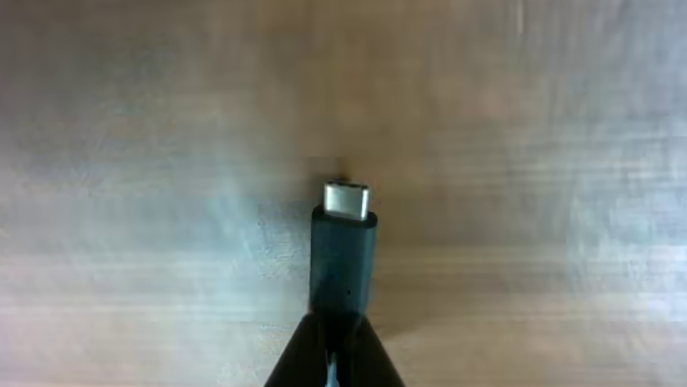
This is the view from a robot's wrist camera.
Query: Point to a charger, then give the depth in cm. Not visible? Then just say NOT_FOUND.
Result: (343, 253), 8.2 centimetres
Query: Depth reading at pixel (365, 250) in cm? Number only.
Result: 8.2
